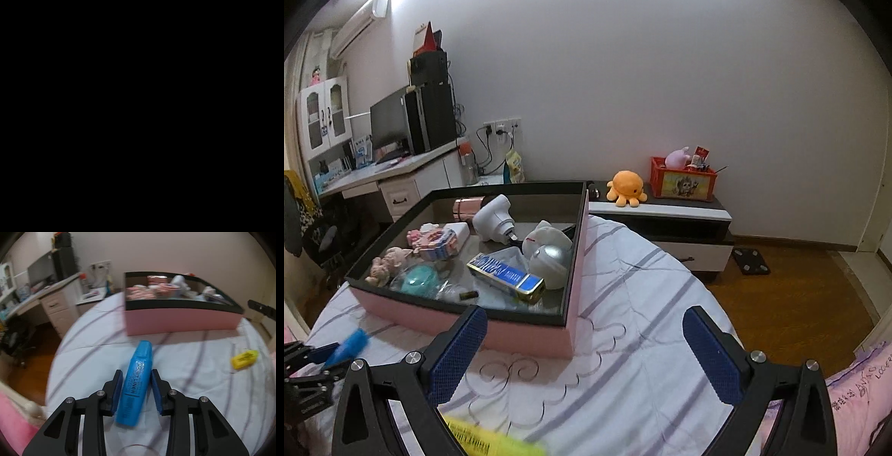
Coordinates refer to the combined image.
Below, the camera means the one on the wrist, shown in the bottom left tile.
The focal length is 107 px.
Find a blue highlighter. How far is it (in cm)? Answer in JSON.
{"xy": [136, 383], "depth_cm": 9.9}
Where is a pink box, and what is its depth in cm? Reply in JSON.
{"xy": [181, 319], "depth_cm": 15.2}
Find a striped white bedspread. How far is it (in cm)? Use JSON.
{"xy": [198, 387], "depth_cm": 10.3}
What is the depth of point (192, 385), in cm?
10.6
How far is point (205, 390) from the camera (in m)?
0.10
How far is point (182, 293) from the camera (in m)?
0.26
